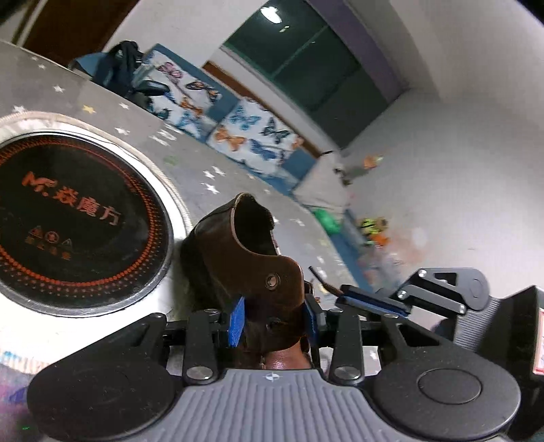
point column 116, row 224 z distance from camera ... 0.7 feet
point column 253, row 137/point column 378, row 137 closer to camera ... Point column 253, row 137
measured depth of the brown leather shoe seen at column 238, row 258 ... 0.6 feet
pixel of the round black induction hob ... column 79, row 217
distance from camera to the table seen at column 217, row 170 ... 1.6 feet
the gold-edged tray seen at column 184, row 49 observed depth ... No gold-edged tray visible
